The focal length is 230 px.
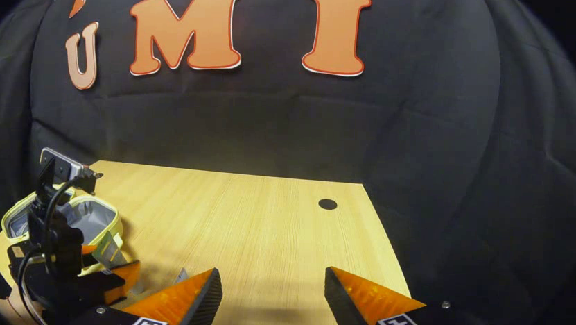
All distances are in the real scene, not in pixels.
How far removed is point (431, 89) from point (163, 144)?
875mm

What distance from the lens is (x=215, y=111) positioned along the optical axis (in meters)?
0.594

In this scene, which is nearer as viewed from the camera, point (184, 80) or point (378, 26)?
point (378, 26)

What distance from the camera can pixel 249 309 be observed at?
0.286 meters

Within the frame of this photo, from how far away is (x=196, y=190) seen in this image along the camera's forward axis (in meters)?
0.606

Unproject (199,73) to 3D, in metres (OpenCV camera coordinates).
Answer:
(-0.231, -0.277, 0.526)

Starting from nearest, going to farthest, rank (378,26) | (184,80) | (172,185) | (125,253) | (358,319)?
(358,319) → (125,253) → (378,26) → (184,80) → (172,185)

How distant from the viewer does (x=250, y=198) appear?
599 millimetres

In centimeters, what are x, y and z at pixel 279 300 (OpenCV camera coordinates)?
(-0.8, 26.4, 31.0)

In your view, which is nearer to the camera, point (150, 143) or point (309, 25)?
point (309, 25)

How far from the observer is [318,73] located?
535 millimetres

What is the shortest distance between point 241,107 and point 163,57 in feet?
0.951

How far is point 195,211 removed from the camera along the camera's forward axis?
519 millimetres

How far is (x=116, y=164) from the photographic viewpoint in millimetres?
696

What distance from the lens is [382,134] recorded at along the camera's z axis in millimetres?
628

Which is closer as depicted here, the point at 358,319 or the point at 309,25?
the point at 358,319

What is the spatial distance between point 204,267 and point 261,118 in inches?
17.72

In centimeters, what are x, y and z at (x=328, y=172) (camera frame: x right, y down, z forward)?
(13.3, 3.6, 70.9)

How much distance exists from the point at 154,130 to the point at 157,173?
172mm

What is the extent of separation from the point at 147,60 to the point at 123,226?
1.726ft

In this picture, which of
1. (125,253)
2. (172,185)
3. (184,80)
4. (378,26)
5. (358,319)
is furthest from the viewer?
(172,185)

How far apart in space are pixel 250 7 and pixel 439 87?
0.585m

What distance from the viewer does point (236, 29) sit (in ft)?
1.507
